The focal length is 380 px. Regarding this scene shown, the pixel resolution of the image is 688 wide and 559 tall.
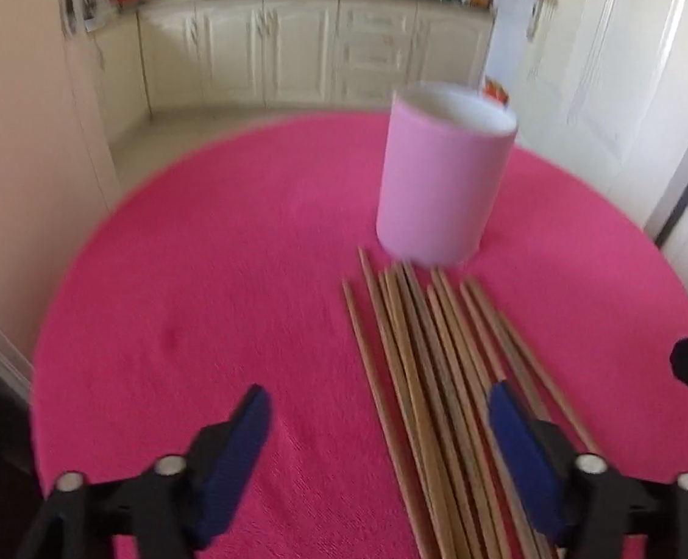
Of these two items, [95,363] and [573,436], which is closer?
[573,436]

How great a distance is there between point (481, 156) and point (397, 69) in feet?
6.478

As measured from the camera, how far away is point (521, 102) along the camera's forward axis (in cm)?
95.9

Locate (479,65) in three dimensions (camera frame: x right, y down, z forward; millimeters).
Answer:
(720, -1200, 1741)

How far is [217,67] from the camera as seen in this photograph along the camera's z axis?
1.874m

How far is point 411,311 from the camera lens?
0.750 feet

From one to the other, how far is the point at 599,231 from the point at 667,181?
229 mm

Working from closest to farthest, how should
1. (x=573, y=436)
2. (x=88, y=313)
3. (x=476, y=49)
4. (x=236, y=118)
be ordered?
(x=573, y=436) < (x=88, y=313) < (x=476, y=49) < (x=236, y=118)

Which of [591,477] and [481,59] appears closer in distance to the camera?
[591,477]

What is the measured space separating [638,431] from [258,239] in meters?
0.300

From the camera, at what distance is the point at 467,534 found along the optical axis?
0.455ft

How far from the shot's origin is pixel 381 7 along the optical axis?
5.176 feet

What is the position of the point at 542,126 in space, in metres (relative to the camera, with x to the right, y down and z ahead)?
(0.508, -0.409, 0.826)

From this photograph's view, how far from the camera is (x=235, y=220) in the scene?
289 millimetres

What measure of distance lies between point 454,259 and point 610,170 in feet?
1.669

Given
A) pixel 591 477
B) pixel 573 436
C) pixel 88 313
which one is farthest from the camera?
pixel 88 313

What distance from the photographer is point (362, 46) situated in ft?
5.755

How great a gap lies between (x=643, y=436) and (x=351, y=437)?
0.617 feet

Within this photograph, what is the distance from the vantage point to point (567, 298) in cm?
24.8

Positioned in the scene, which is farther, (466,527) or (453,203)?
(453,203)

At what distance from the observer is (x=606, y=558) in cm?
3.7

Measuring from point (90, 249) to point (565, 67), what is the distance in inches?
38.10

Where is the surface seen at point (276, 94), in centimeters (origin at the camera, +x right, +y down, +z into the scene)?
(-41.9, -109.2, 201.4)
